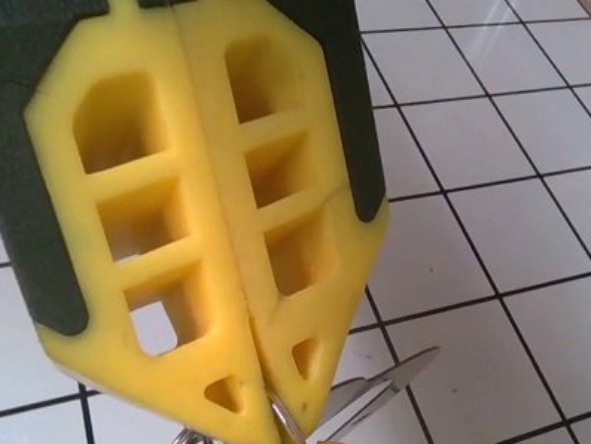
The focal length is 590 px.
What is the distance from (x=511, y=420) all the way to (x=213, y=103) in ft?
1.237

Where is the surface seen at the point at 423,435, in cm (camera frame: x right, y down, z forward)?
(8.2, 13.7, 36.8)

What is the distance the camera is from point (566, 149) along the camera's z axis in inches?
21.73

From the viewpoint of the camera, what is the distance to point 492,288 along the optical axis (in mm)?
445

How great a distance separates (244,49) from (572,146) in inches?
21.59

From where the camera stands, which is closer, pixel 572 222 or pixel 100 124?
pixel 100 124

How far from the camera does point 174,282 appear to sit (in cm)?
8.0

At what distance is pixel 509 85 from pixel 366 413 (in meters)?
0.381

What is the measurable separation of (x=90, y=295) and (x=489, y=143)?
20.24 inches

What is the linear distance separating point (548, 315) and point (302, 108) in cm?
41.6

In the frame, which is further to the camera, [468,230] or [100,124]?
[468,230]

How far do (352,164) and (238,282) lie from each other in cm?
2.3

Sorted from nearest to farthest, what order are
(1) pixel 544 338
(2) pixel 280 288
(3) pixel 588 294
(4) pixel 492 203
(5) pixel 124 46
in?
(5) pixel 124 46 → (2) pixel 280 288 → (1) pixel 544 338 → (3) pixel 588 294 → (4) pixel 492 203

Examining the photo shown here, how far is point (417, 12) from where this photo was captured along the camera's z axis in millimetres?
631

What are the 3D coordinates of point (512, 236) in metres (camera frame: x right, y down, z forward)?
(0.177, 0.012, 0.478)

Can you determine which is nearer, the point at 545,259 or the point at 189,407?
the point at 189,407

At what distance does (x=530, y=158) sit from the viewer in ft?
1.756

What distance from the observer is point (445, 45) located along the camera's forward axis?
60.8 cm

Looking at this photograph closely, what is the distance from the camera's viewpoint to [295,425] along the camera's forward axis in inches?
3.29

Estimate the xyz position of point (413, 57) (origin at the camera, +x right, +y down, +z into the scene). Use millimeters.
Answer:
(115, -160, 587)

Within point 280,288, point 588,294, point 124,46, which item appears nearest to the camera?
point 124,46

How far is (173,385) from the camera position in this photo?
0.075m

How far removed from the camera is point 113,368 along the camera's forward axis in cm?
7.1
